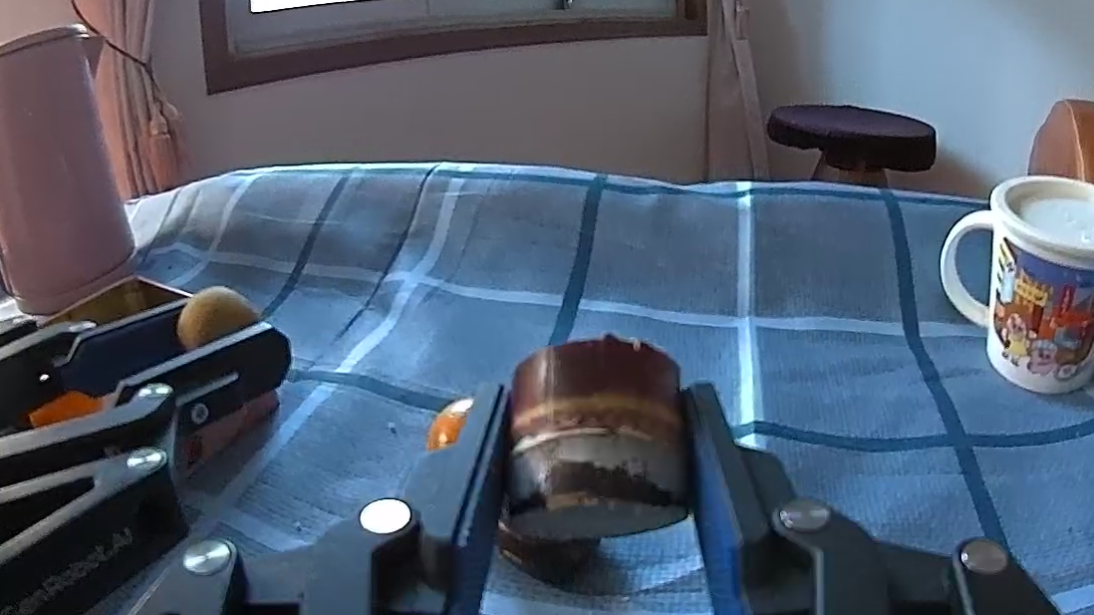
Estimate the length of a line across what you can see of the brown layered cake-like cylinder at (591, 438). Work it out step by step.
Physical size ≈ 3.0 cm
Edges: (511, 438), (685, 438)
Size in the image = 685 − 511 = 174 px
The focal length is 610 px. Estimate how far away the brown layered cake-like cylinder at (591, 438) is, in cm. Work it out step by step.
Depth = focal length × physical size ÷ size in the image = 610 × 3.0 ÷ 174 = 10.5 cm
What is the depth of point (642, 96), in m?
2.138
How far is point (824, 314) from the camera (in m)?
0.348
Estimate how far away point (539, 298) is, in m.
0.370
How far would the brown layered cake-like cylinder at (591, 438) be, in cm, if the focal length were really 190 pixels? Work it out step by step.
Depth = focal length × physical size ÷ size in the image = 190 × 3.0 ÷ 174 = 3.3 cm
